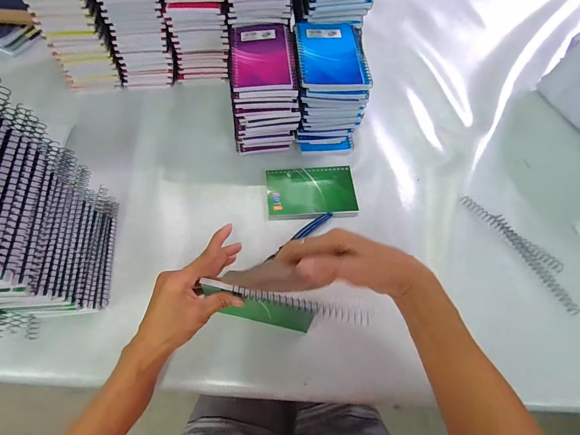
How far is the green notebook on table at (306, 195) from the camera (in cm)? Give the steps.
Endpoints: (266, 195), (355, 190)
Physical size ≈ 13.3 cm
Size in the image = √((355 - 266)² + (195 - 190)²) = 89 px
Focal length ≈ 320 px
Distance = focal length · physical size / size in the image = 320 · 13.3 / 89 = 47.8 cm
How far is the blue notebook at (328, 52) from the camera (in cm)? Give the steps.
Endpoints: (297, 56), (365, 57)
Physical size ≈ 9.5 cm
Size in the image = √((365 - 297)² + (57 - 56)²) = 68 px
Distance = focal length · physical size / size in the image = 320 · 9.5 / 68 = 44.7 cm
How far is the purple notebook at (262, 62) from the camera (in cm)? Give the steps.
Endpoints: (260, 25), (260, 90)
Physical size ≈ 9.3 cm
Size in the image = 90 - 25 = 65 px
Distance = focal length · physical size / size in the image = 320 · 9.3 / 65 = 45.8 cm
